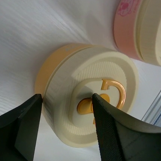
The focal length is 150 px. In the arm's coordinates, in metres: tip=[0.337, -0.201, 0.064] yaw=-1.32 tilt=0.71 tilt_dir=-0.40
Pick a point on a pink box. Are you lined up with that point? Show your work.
Pink box: pixel (138, 26)
Spot straight below the gripper: (65, 97)
Gap right in the picture ≈ 0.103 m
Gap up in the picture ≈ 0.070 m
Picture right, in the arm's axes = (cos(yaw), sin(yaw)) = (cos(-1.32), sin(-1.32)) = (0.248, -0.969)
Picture up, in the arm's axes = (-sin(yaw), cos(yaw)) = (0.969, 0.248)
Move = gap right × picture right + gap up × picture up = 0.103 × (0.248, -0.969) + 0.070 × (0.969, 0.248) = (0.093, -0.082) m
New position = tip + move = (0.337, -0.201) + (0.093, -0.082) = (0.430, -0.283) m
Distance to move = √(0.093² + (-0.082)²) = 0.124 m
Lined up (within 0.02 m)? 0.124 ≥ 0.02, so no
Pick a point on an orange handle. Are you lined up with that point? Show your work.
Orange handle: pixel (122, 93)
Spot straight below the gripper: (65, 97)
Gap right in the picture ≈ 0.065 m
Gap up in the picture ≈ -0.003 m
Picture right, in the arm's axes = (cos(yaw), sin(yaw)) = (cos(-1.32), sin(-1.32)) = (0.248, -0.969)
Picture up, in the arm's axes = (-sin(yaw), cos(yaw)) = (0.969, 0.248)
Move = gap right × picture right + gap up × picture up = 0.065 × (0.248, -0.969) + (-0.003) × (0.969, 0.248) = (0.013, -0.064) m
New position = tip + move = (0.337, -0.201) + (0.013, -0.064) = (0.350, -0.265) m
Distance to move = √(0.013² + (-0.064)²) = 0.065 m
Lined up (within 0.02 m)? 0.065 ≥ 0.02, so no
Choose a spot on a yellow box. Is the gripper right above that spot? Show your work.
Yellow box: pixel (67, 78)
Spot straight below the gripper: (65, 97)
Gap right in the picture ≈ -0.008 m
Gap up in the picture ≈ 0.027 m
Picture right, in the arm's axes = (cos(yaw), sin(yaw)) = (cos(-1.32), sin(-1.32)) = (0.248, -0.969)
Picture up, in the arm's axes = (-sin(yaw), cos(yaw)) = (0.969, 0.248)
Move = gap right × picture right + gap up × picture up = -0.008 × (0.248, -0.969) + 0.027 × (0.969, 0.248) = (0.024, 0.014) m
New position = tip + move = (0.337, -0.201) + (0.024, 0.014) = (0.361, -0.187) m
Distance to move = √(0.024² + 0.014²) = 0.028 m
Lined up (within 0.02 m)? 0.028 ≥ 0.02, so no
